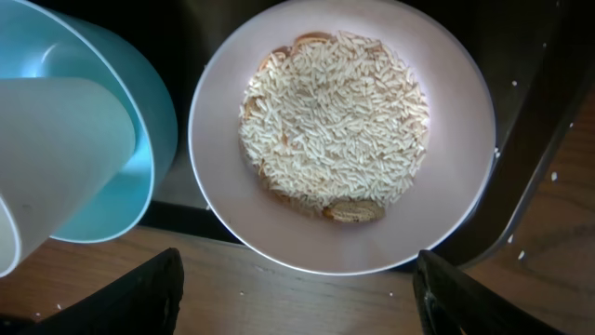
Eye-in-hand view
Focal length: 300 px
Query: Depth to pixel [182, 205], please. Say it as you would aloud.
Result: two hundred one millimetres
Query: For this image, is pixel [311, 268] less than 310 millimetres away from the camera?
Result: yes
Query: How far does pixel [323, 243] lie from the point of view of this shot? Say it as you would aloud.
Result: one hundred fifty-six millimetres
Query: Check if pixel [462, 298] is closer to camera than pixel [335, 93].
Result: yes
Query: Compute the depth of pixel [244, 112] in camera coordinates. Say it as you would aloud.
Result: one hundred fifty-four millimetres
